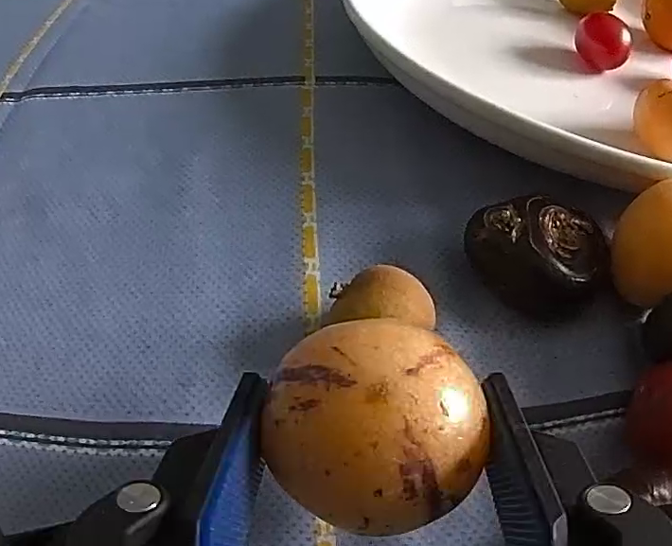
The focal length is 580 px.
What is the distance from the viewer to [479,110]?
0.613 ft

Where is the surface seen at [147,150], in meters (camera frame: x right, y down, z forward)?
(-0.076, -0.048, 0.221)

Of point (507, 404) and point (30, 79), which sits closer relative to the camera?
point (507, 404)

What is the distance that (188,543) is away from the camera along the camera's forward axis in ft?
0.24

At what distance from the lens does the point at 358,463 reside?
0.10 m

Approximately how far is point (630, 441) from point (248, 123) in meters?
0.18

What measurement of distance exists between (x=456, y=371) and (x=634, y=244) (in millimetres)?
92

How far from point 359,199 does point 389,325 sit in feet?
0.34

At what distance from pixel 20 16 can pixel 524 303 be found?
0.34 meters

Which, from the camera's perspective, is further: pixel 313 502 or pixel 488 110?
pixel 488 110

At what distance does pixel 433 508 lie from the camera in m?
0.10

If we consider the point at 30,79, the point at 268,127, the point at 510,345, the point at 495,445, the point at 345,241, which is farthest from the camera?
the point at 30,79

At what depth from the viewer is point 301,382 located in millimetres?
103

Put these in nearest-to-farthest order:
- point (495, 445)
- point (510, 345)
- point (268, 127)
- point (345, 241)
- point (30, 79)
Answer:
1. point (495, 445)
2. point (510, 345)
3. point (345, 241)
4. point (268, 127)
5. point (30, 79)

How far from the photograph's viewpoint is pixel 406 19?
274 millimetres

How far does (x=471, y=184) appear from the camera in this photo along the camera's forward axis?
0.21m

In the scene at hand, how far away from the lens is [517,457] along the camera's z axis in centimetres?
8.9

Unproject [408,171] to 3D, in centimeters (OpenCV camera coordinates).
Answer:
(2.7, -3.8, 21.7)

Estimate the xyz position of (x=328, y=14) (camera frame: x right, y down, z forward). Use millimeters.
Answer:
(-5, -143, 301)

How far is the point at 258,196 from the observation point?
20.7cm

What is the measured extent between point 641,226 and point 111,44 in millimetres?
265

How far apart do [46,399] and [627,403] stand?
0.17 metres
